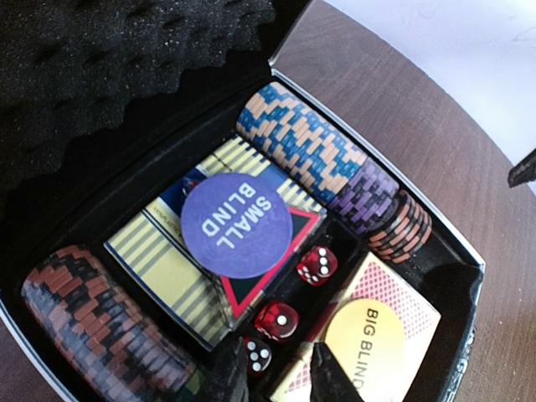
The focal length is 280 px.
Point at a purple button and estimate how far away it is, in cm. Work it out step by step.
Location: (235, 218)
Edges: (182, 226), (291, 226)
Span in the image = 291 - 182 = 109 px
Physical span ≈ 4.6 cm
Distance = focal length × physical span / span in the image = 280 × 4.6 / 109 = 11.8 cm
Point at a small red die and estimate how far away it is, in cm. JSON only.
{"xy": [260, 352], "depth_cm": 11.2}
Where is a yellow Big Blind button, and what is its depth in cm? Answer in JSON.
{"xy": [365, 337], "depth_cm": 11.9}
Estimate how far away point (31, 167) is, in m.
0.082
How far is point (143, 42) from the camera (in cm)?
8.3
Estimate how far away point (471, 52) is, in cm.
29.8
